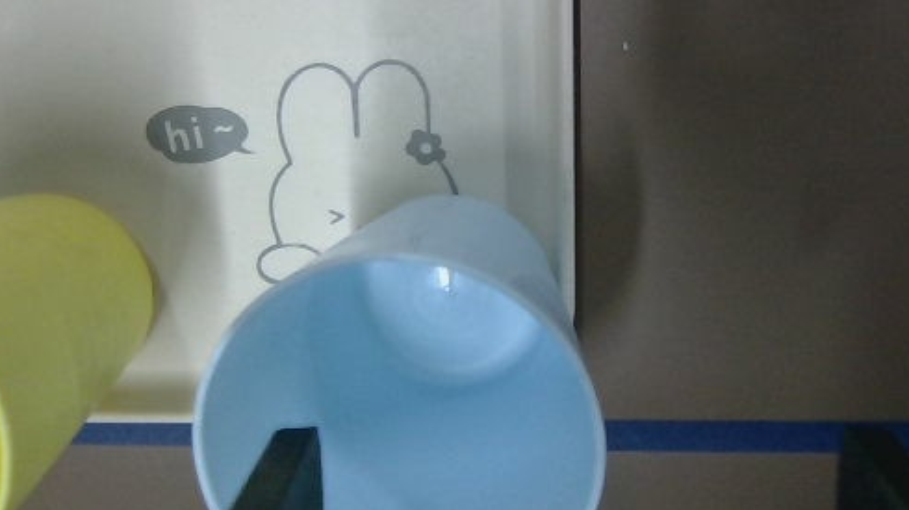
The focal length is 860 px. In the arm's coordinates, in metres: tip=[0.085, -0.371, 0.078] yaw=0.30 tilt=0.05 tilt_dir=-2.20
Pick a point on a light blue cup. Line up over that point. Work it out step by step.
Light blue cup: at (425, 345)
Where the gripper would land: (588, 445)
Offset right in the picture ≈ -0.044 m
Offset up in the picture ≈ -0.014 m (measured parallel to the ground, though from here the point appears above the landing spot)
Picture right, in the arm's axes = (cos(yaw), sin(yaw)) = (cos(0.30), sin(0.30)) = (0.955, 0.296)
Picture up, in the arm's axes = (-sin(yaw), cos(yaw)) = (-0.296, 0.955)
Move = offset right × picture right + offset up × picture up = -0.044 × (0.955, 0.296) + (-0.014) × (-0.296, 0.955) = (-0.038, -0.026) m
New position = tip + move = (0.085, -0.371) + (-0.038, -0.026) = (0.047, -0.397) m
Length of the move = √((-0.038)² + (-0.026)²) = 0.046 m
Lined up before moving (within 0.02 m)? 0.046 ≥ 0.02, so no
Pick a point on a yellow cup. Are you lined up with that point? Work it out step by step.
Yellow cup: at (38, 282)
Where the gripper would land: (588, 445)
Offset right in the picture ≈ -0.121 m
Offset up in the picture ≈ 0.023 m
Picture right, in the arm's axes = (cos(yaw), sin(yaw)) = (cos(0.30), sin(0.30)) = (0.955, 0.296)
Picture up, in the arm's axes = (-sin(yaw), cos(yaw)) = (-0.296, 0.955)
Move = offset right × picture right + offset up × picture up = -0.121 × (0.955, 0.296) + 0.023 × (-0.296, 0.955) = (-0.122, -0.014) m
New position = tip + move = (0.085, -0.371) + (-0.122, -0.014) = (-0.037, -0.385) m
Length of the move = √((-0.122)² + (-0.014)²) = 0.123 m
Lined up (within 0.02 m)? 0.123 ≥ 0.02, so no
